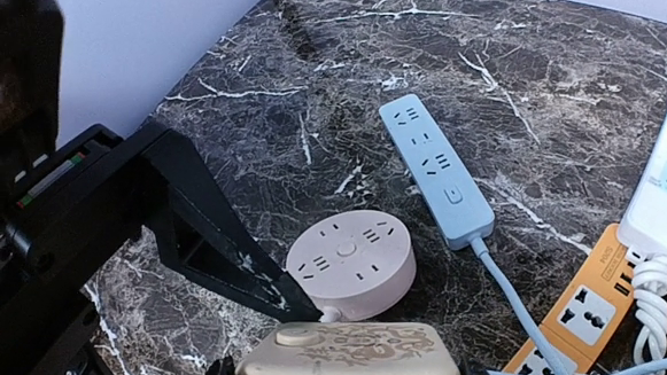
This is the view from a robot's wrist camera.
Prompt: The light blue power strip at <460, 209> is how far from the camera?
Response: around 313 mm

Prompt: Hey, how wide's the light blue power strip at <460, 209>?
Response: around 44 mm

